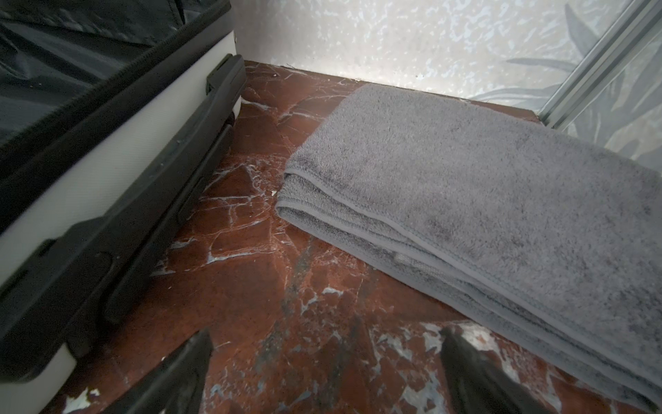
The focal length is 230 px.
The scene depth at pixel (459, 316) is 168 mm.
Pixel (420, 236) and pixel (267, 350) sit about 126 mm from each other.
Of pixel (113, 244) and pixel (420, 236), the shallower in depth is pixel (113, 244).
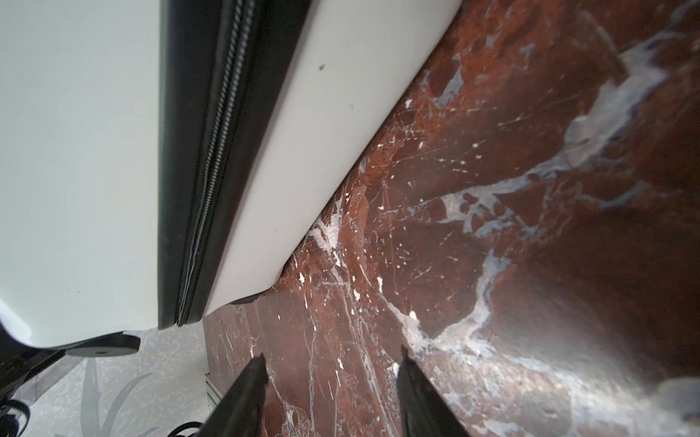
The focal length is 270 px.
The scene depth at pixel (446, 153) is 146 mm.
Pixel (446, 153) and pixel (181, 272) sit about 176 mm from each other.
Of pixel (181, 272) and pixel (622, 32), the shallower in depth is pixel (622, 32).
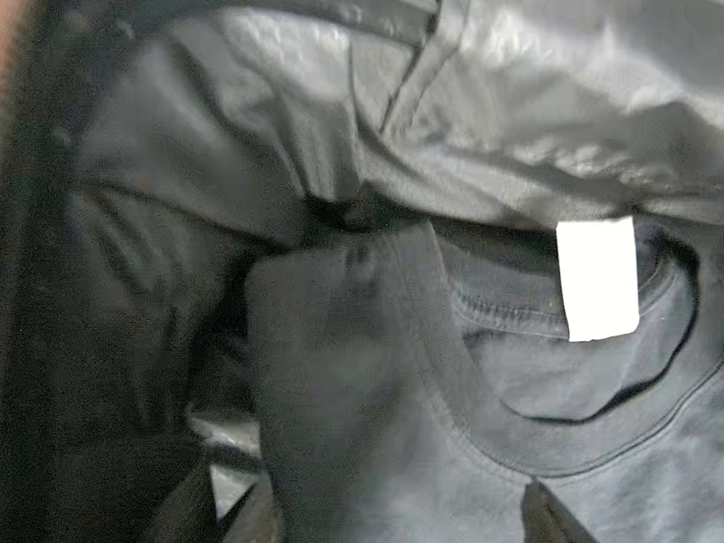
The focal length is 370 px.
The scene depth at pixel (26, 63) is 68 mm.
Pixel (602, 194) and pixel (621, 22) sit about 97 mm from each other.
Of pixel (711, 459) and pixel (608, 141), the shallower in depth is pixel (608, 141).
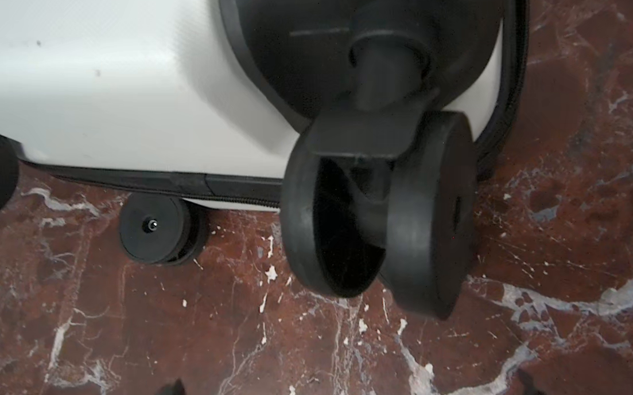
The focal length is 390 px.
The scene depth at pixel (89, 302) is 381 mm.
Pixel (280, 115) and pixel (408, 97) sit about 61 mm from each other.
Of pixel (408, 97) and pixel (627, 384), the shallower in depth is pixel (408, 97).
